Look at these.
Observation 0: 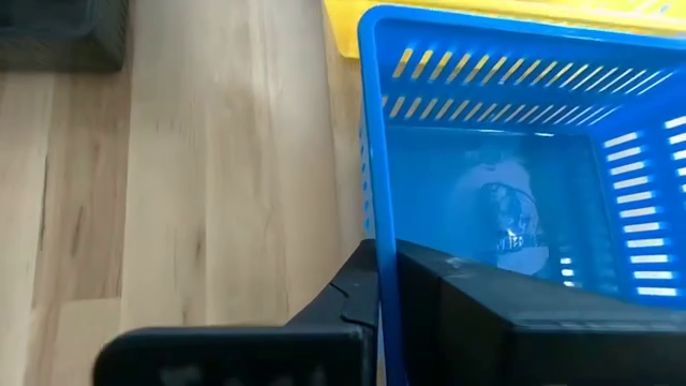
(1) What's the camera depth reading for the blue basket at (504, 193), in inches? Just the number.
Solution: 7.9
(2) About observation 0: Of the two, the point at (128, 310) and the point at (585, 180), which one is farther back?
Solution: point at (585, 180)
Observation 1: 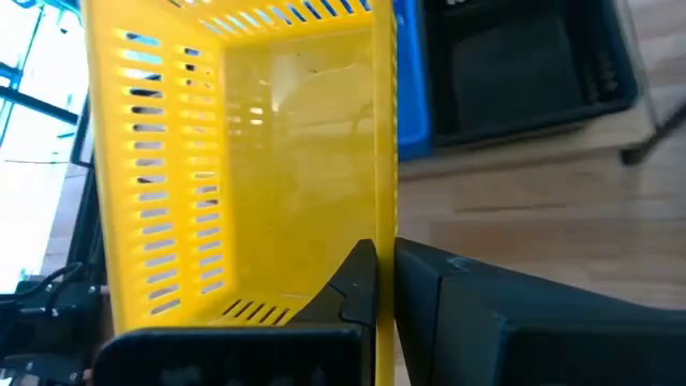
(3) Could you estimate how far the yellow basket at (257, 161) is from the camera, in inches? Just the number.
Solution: 7.2
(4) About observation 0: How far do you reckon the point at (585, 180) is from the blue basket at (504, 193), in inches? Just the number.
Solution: 2.3
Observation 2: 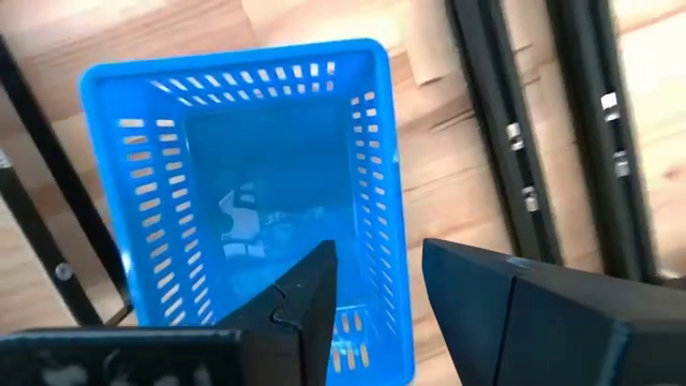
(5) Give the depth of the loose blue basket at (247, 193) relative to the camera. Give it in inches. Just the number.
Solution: 7.8
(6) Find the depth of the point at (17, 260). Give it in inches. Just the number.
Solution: 7.7
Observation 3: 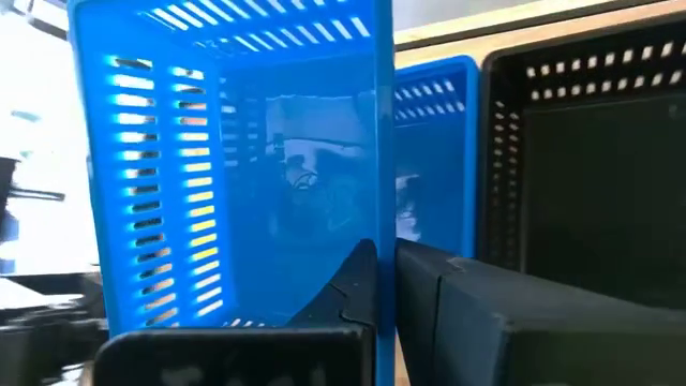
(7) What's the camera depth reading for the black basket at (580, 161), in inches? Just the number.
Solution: 8.1
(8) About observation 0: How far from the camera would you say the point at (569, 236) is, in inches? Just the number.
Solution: 8.0
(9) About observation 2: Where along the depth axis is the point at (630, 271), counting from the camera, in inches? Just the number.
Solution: 8.2
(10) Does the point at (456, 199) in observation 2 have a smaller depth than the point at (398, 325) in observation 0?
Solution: no
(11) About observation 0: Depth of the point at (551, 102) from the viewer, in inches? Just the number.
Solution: 7.1
